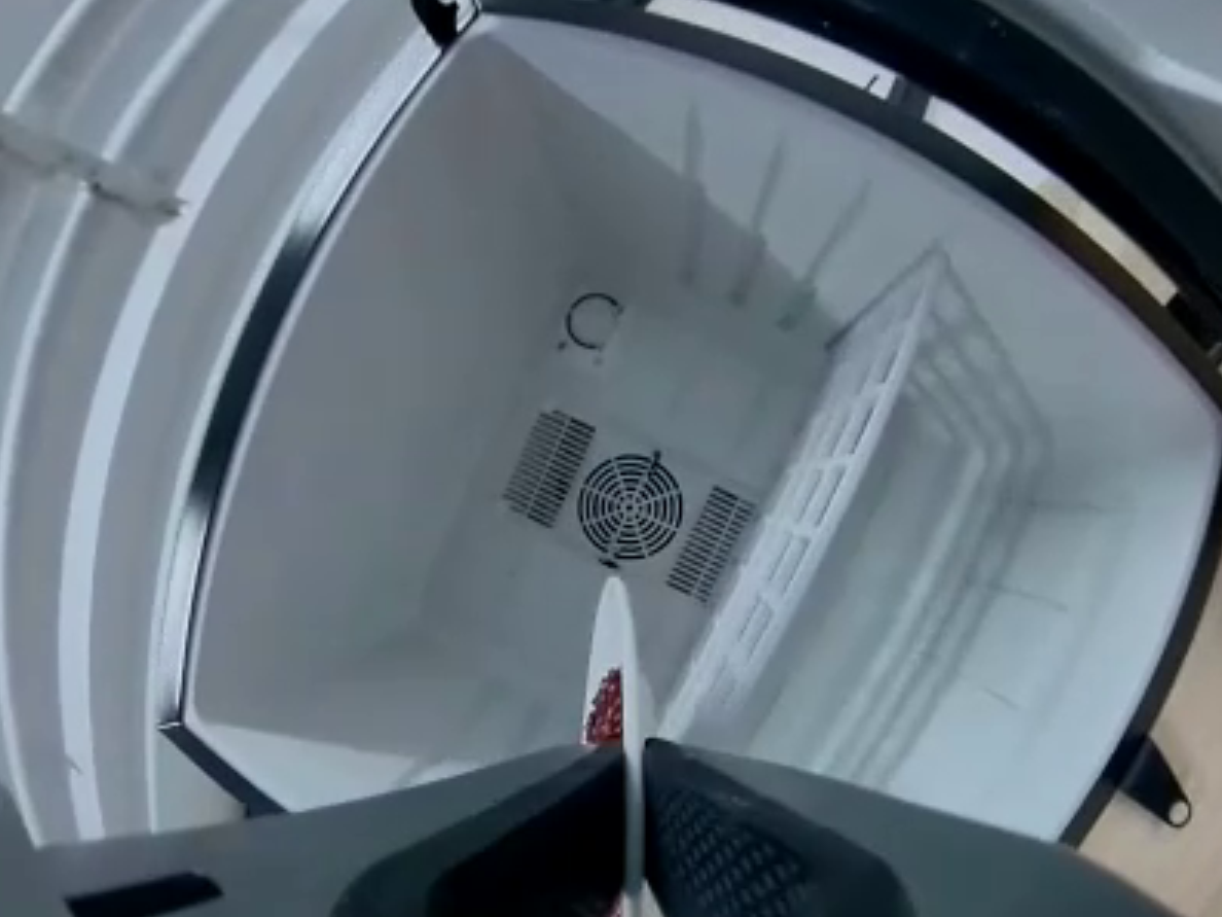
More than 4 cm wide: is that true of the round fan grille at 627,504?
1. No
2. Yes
2.
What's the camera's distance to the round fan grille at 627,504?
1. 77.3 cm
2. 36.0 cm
2.
